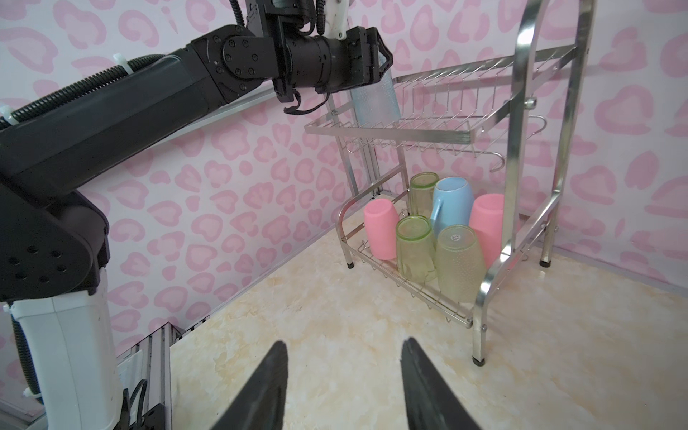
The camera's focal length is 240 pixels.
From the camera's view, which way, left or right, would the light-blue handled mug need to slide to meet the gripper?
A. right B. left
B
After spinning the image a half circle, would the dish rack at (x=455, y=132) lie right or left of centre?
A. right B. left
B
